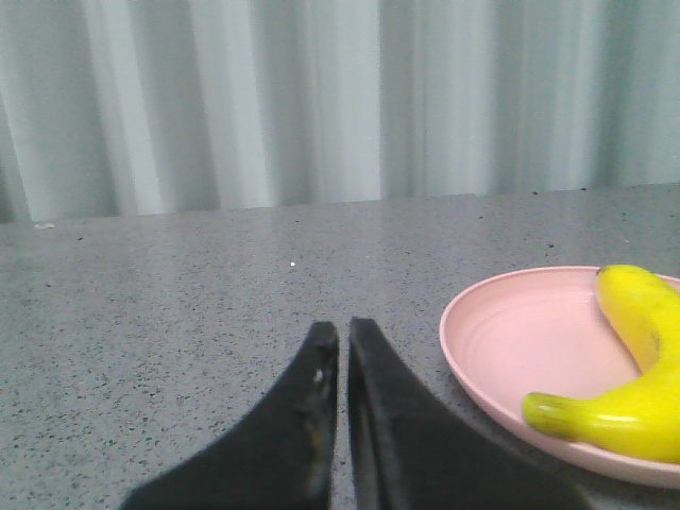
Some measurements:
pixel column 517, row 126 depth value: 0.687 m
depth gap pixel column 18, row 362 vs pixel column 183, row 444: 0.084 m
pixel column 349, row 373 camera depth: 0.103 m
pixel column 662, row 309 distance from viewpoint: 0.301 m
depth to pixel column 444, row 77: 0.665 m
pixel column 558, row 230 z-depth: 0.582 m
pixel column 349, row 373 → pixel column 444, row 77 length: 0.619 m
